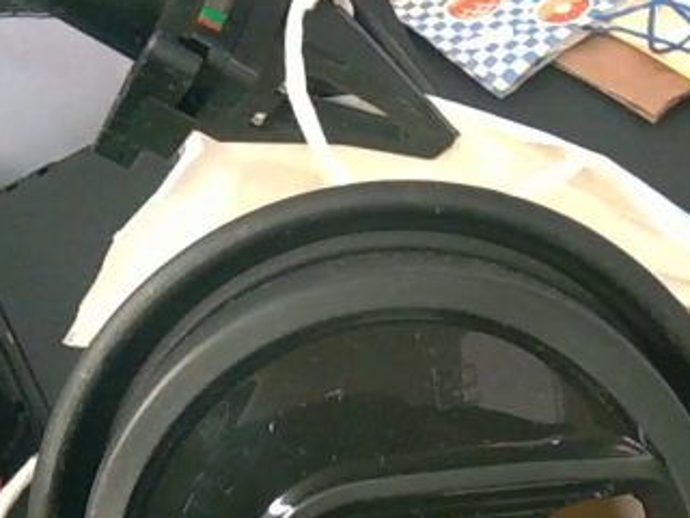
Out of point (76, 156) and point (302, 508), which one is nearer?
point (302, 508)

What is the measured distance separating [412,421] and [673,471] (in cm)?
2.8

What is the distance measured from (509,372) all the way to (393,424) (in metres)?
0.014

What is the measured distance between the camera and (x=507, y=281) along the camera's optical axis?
88 millimetres

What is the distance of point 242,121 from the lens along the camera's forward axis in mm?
262

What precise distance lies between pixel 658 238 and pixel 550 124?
45.8cm

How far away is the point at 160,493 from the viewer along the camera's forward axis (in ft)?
0.295

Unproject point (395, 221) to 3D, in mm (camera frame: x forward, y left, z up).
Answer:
(99, -6, 4)

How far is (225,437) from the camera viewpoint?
90 mm

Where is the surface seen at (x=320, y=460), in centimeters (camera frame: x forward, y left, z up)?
(9.0, 0.3, -2.2)

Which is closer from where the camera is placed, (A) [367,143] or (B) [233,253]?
(B) [233,253]

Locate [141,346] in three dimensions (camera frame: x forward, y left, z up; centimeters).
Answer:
(9.9, 2.4, -1.0)

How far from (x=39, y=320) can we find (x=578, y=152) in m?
0.486

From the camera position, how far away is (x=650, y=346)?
0.321 ft

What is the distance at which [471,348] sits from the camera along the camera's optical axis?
0.298 feet

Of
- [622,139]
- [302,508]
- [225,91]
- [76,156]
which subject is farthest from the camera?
[76,156]

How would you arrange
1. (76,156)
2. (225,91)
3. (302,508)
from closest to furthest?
(302,508), (225,91), (76,156)

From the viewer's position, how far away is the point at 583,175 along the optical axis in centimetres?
24.8

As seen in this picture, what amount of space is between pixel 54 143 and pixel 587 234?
781 mm

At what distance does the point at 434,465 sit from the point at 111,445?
0.036 meters

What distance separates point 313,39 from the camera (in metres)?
0.237

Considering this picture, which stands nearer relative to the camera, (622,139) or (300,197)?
(300,197)

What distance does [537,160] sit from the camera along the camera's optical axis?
0.850 feet
